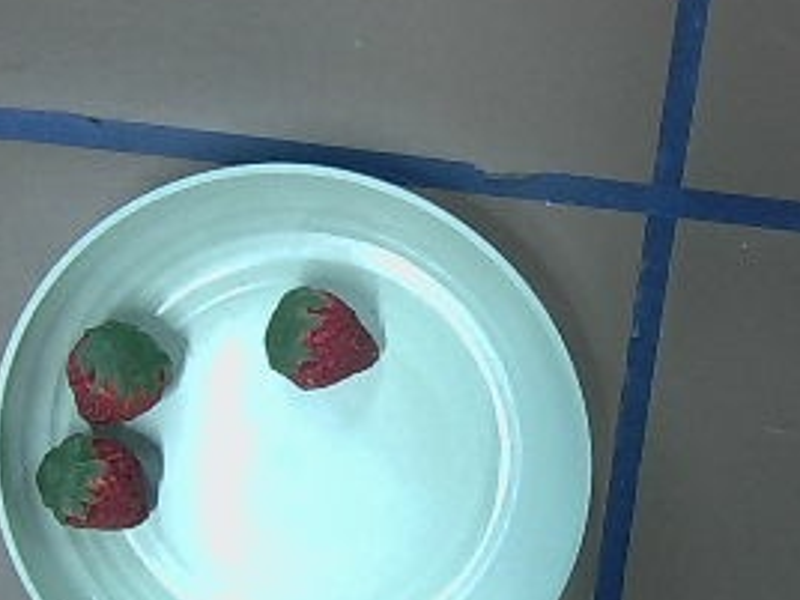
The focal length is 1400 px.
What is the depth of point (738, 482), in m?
0.488
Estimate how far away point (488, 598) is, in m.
0.482
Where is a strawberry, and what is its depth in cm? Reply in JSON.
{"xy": [323, 344], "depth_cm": 44.4}
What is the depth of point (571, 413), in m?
0.459
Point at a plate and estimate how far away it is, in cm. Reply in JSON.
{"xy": [356, 547], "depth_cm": 48.4}
